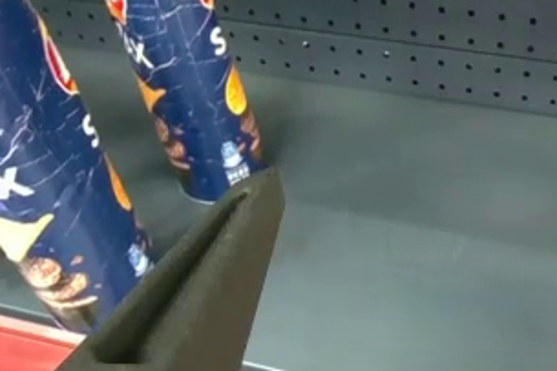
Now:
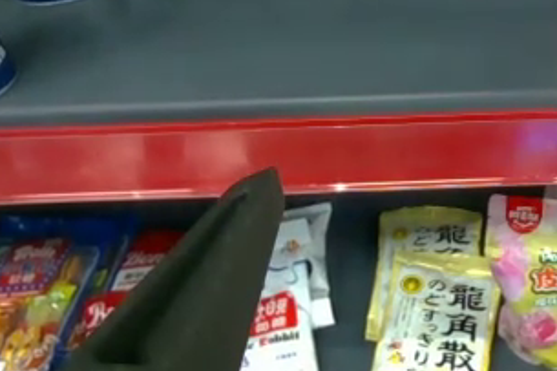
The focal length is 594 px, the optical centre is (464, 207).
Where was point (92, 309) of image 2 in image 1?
out of view
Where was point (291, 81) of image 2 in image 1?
[396, 367]
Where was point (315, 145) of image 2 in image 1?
out of view
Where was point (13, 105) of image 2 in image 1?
hidden
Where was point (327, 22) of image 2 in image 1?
[443, 291]
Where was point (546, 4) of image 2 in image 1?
out of view
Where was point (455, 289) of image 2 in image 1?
out of view
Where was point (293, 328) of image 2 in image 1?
out of view
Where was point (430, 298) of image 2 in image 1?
out of view
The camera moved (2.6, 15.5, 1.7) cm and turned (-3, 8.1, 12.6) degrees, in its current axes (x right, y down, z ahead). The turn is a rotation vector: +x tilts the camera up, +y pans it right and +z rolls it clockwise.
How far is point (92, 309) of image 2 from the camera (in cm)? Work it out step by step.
Match in image 1: out of view, so can't triangulate
Estimated depth ≈ 69.0 cm
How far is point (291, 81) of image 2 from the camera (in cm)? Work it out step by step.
Match in image 1: (396, 367)
Lens distortion: small
With the camera's turn undone = (396, 367) rotated by (3, -8.1, -12.6) degrees = (345, 358)
Shift in y = 358 - 81 = 277 px
Pixels from centre = 358 - 207 = 151 px
Depth = (focal length · move down - pixels from centre · move ahead) / shift = (594 · 15.5 - 151 · 1.7) / 277 = (9207 - 256.7) / 277 = 8950.3 / 277 = 32.3 cm
